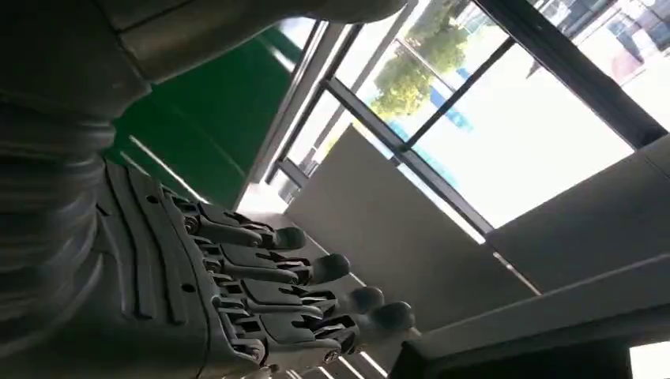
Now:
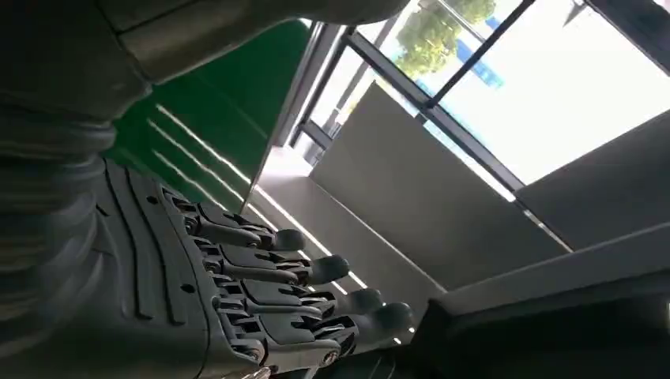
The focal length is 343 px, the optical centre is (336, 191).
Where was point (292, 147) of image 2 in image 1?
[268, 184]
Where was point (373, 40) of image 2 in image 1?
[350, 85]
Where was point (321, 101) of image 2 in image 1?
[299, 139]
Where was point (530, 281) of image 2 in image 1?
[501, 323]
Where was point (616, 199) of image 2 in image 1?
[578, 243]
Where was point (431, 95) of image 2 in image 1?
[405, 140]
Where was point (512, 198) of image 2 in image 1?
[482, 241]
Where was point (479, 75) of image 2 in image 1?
[452, 119]
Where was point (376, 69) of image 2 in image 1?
[352, 112]
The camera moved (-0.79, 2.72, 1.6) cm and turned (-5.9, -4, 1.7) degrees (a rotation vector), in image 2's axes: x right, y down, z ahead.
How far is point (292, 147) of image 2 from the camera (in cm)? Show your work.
In image 1: (268, 184)
Lens distortion: small
Corrected for the turn = (268, 184) rotated by (5.9, 4, -1.7) degrees = (292, 150)
Parallax in y = 150 - 147 = 3 px, too small to triangulate
Depth ~ 404.4 cm
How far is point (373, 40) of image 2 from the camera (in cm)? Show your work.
In image 1: (350, 85)
Lens distortion: small
Corrected for the turn = (350, 85) rotated by (5.9, 4, -1.7) degrees = (371, 43)
Parallax in y = 43 - 40 = 3 px, too small to triangulate
Depth ~ 293.9 cm
